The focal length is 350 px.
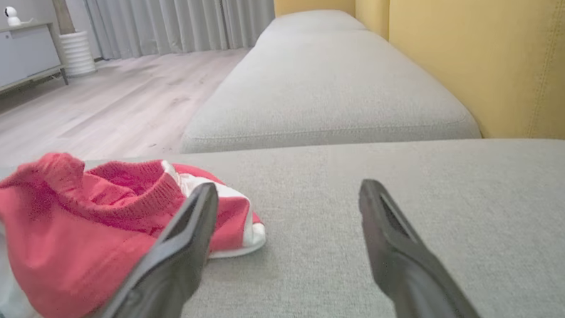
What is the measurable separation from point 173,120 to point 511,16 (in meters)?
1.535

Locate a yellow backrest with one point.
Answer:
(540, 22)

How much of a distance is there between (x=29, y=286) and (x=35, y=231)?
0.034m

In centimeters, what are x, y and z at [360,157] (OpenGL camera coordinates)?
(9.0, 0.2, -40.6)

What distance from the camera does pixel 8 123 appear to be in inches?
80.08

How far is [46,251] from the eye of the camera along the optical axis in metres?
0.209

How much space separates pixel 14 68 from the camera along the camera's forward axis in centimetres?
234.4

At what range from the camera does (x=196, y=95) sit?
85.72 inches

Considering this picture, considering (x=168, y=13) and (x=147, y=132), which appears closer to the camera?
(x=147, y=132)

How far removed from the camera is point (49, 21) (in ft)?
8.788

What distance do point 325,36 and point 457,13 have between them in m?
0.662

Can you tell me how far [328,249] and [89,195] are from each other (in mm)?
172

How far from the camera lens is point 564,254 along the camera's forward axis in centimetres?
24.0

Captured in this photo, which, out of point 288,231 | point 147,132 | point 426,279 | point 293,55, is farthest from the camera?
point 147,132

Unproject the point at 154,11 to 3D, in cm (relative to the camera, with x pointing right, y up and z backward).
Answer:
(-132.7, 153.9, -365.9)

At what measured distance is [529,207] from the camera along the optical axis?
0.290m

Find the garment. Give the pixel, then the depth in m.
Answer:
(76,229), 0.223 m

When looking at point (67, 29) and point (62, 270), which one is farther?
point (67, 29)

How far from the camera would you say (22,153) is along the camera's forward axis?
1583 millimetres
